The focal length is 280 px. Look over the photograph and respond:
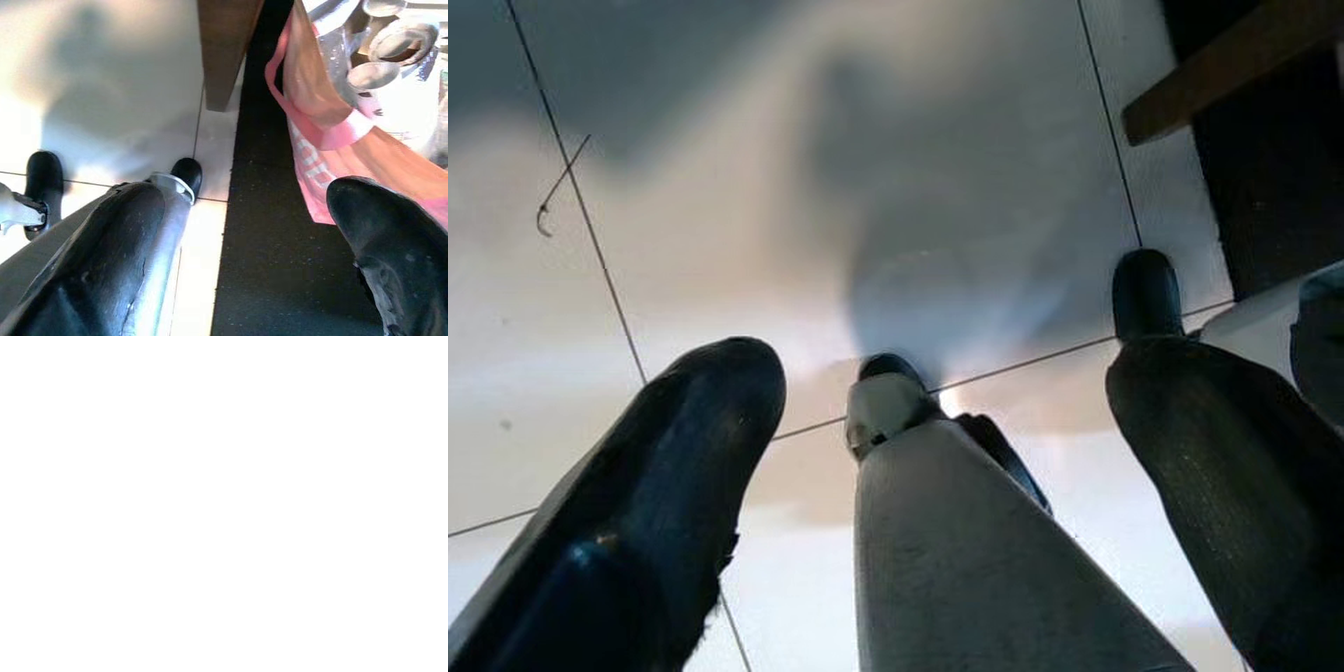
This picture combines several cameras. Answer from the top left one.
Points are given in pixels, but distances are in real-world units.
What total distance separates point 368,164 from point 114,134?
531 millimetres

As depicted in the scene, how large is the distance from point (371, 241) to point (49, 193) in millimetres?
635

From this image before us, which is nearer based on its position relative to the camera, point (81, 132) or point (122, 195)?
point (122, 195)

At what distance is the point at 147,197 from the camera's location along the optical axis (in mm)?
92

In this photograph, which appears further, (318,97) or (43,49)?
(43,49)

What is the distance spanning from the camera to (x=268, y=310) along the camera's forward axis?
0.616m

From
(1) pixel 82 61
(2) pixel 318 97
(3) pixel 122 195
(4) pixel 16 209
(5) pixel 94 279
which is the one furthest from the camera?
(1) pixel 82 61

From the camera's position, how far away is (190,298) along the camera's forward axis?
617mm

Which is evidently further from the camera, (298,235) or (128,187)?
(298,235)

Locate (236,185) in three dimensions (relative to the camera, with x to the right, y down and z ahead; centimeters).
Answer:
(2.5, 4.4, 62.7)

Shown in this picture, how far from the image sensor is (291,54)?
31.7 centimetres

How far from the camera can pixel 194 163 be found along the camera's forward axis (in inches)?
24.14

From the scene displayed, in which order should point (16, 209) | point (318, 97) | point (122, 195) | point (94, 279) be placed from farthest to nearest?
point (16, 209) → point (318, 97) → point (122, 195) → point (94, 279)

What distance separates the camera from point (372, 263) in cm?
7.7

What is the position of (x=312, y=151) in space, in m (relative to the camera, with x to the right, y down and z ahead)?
(0.110, -0.018, 0.358)

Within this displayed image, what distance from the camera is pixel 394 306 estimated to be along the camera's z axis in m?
0.071

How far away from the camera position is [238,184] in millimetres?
627

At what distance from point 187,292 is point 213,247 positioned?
11.2 centimetres

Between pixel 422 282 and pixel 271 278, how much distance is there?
1.971 feet

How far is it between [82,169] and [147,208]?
1.983 ft

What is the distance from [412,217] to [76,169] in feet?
2.184

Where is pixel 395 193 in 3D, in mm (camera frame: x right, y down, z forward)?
(48, 8, 80)

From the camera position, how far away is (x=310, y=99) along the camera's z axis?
0.293 meters
